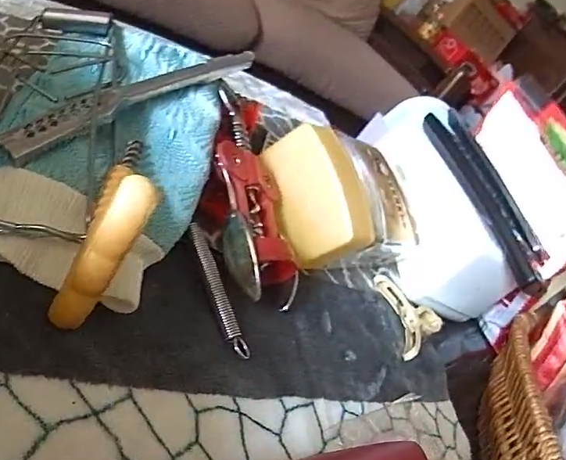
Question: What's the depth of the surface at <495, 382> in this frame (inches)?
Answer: 14.2 inches.

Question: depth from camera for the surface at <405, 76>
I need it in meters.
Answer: 1.482 meters.

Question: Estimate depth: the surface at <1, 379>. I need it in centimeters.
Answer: 14.7 centimeters.

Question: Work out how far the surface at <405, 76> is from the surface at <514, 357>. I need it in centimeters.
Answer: 130.2 centimeters.

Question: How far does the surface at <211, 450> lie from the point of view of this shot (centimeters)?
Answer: 18.7 centimeters.

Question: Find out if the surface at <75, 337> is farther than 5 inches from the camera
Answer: Yes.

